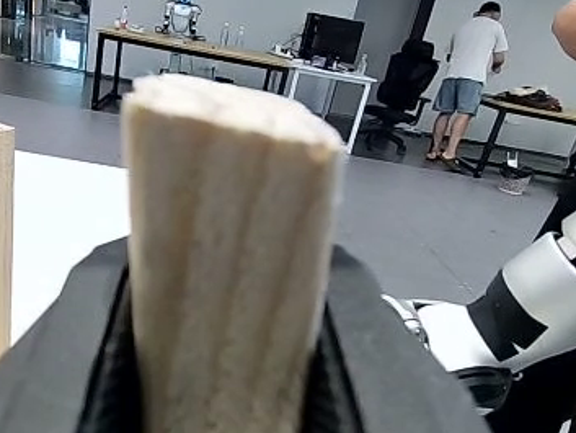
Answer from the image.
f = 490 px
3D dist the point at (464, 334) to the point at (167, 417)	13.1 in
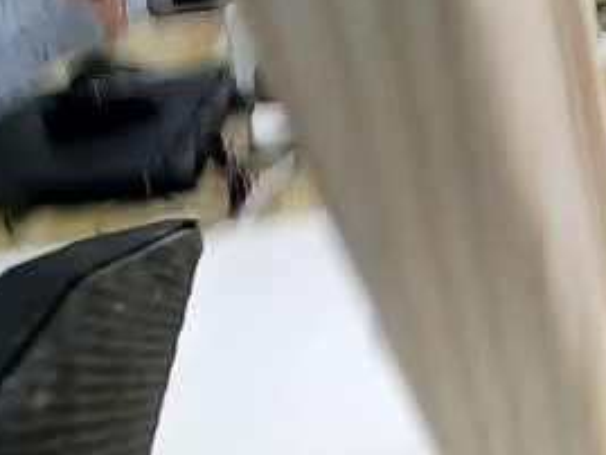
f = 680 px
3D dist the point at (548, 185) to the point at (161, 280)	2.1 in
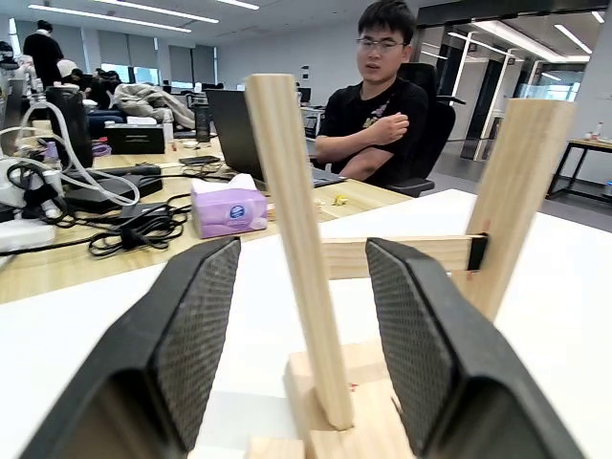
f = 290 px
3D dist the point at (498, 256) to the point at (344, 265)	4.3 in
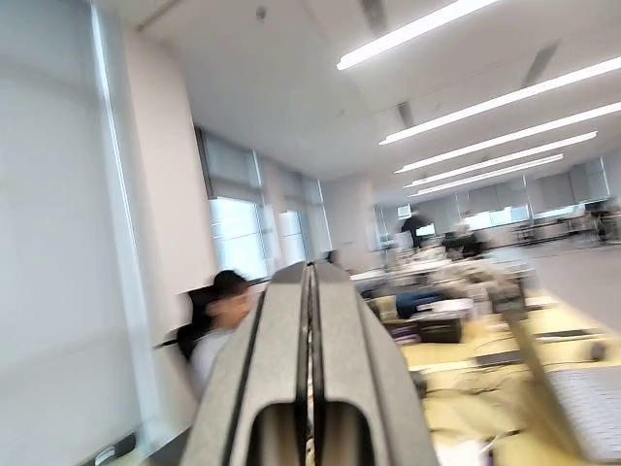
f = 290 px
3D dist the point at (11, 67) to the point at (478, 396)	94.7 in
